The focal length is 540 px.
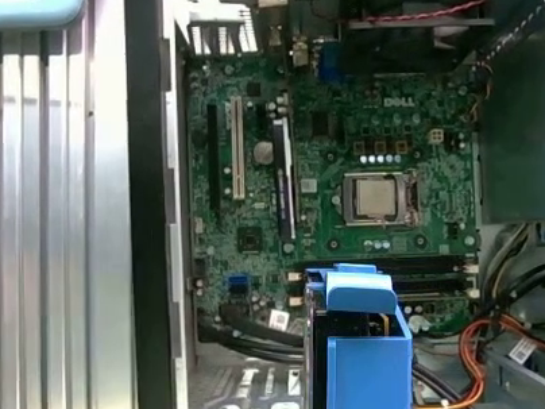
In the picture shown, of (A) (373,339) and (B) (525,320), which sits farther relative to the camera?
(B) (525,320)

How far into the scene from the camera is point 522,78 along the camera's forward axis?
36.8cm

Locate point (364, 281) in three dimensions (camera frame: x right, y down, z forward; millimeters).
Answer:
(23, 19, 133)

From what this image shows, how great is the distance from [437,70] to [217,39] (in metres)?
0.169

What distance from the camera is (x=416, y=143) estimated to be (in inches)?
17.98

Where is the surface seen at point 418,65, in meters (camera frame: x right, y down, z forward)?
(0.109, -0.103, 0.396)

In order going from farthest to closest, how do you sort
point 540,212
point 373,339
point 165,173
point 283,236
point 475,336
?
point 475,336
point 283,236
point 540,212
point 165,173
point 373,339

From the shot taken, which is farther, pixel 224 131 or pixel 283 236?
pixel 224 131

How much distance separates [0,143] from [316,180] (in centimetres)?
27.9

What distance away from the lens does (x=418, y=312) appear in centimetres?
43.6

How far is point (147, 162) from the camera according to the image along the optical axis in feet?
1.008

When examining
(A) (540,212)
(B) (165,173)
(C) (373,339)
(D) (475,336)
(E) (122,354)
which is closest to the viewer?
(C) (373,339)

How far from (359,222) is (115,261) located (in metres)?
0.216

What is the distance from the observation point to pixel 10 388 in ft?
1.549

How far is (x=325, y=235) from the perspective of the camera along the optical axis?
0.454 m

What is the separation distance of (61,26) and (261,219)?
231 millimetres

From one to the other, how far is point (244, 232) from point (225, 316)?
0.259 ft

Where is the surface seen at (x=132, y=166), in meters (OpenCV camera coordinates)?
(-0.077, -0.021, 0.307)

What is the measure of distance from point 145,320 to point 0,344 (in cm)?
24.9

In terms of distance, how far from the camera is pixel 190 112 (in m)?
0.467

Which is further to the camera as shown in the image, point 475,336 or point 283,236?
point 475,336

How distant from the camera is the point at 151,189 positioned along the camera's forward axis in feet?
1.004

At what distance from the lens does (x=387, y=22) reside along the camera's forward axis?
321 mm
